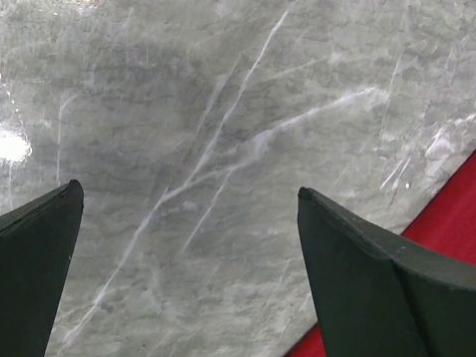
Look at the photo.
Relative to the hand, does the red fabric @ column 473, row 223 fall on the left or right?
Right
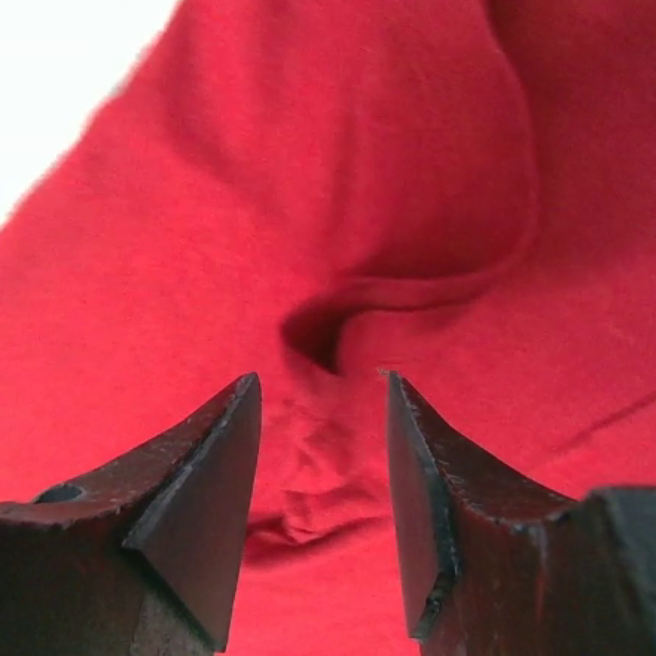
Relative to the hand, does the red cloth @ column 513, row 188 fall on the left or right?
Right
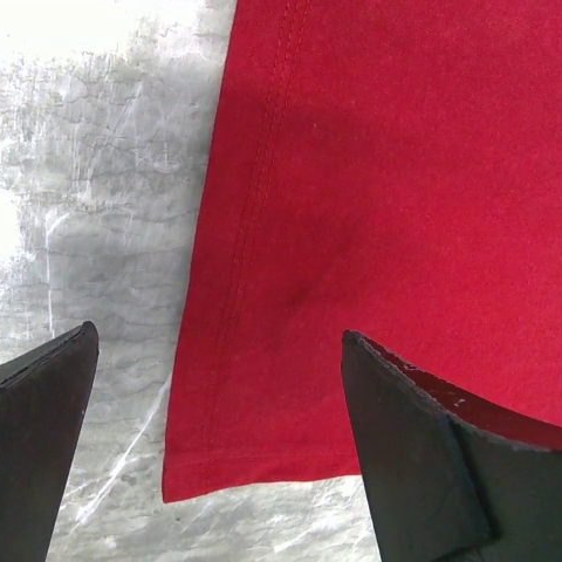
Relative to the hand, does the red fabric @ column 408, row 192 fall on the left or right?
Right
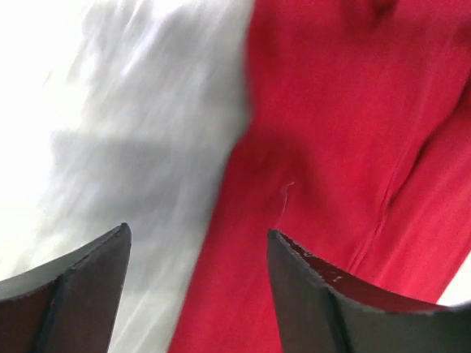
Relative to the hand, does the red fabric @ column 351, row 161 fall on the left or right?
Right
